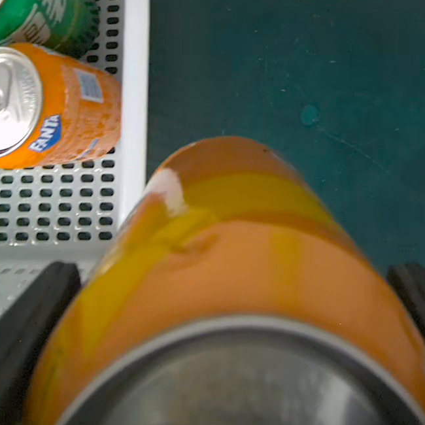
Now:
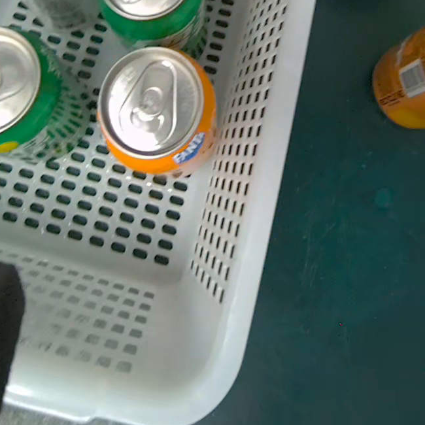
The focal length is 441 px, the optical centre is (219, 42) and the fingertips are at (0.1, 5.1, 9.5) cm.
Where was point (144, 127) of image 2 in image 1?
out of view
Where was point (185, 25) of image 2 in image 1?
[28, 15]
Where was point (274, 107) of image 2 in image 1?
[127, 67]
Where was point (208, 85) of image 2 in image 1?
[49, 68]
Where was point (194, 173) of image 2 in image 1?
[116, 147]
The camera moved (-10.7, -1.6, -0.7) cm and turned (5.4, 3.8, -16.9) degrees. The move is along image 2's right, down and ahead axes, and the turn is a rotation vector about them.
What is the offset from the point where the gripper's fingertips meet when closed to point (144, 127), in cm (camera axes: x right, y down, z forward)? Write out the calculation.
Match in image 1: out of view, so can't triangulate
Depth by eye: about 23.0 cm
Right of the camera: about -3.9 cm
Down from the camera: about 4.2 cm
From the fingertips = (right, down, depth) - fingertips = (-3.9, 4.2, 23.0) - (0.1, 5.1, 9.5) = (-4.0, -0.9, 13.5) cm
Would the fingertips close on that exact spot? no
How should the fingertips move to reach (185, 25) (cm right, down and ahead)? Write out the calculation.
Match in image 1: (28, 15)
Lens distortion: small
Without the rotation = (28, 15) rotated by (-5.4, -3.8, 16.9) degrees = (5, -4)
Disparity in x = 5 - 185 = -180 px
Pixels from centre = 5 - 219 = -214 px
Depth = (focal length * move right - pixels from centre * move ahead) / disparity = (441 * (-10.7) - (-214) * (-0.7)) / (-180) = (-4718.7 - 149.8) / (-180) = -4868.5 / (-180) = 27.0 cm
Right of the camera = (x - centre x) * depth / focal length = (185 - 219) * 27.0 / 441 = -2.1 cm
Down from the camera = (y - centre y) * depth / focal length = (25 - 42) * 27.0 / 441 = -1.0 cm
From the fingertips = (right, down, depth) - fingertips = (-2.1, -1.0, 27.0) - (0.1, 5.1, 9.5) = (-2.2, -6.1, 17.5) cm
Would the fingertips close on that exact spot? no
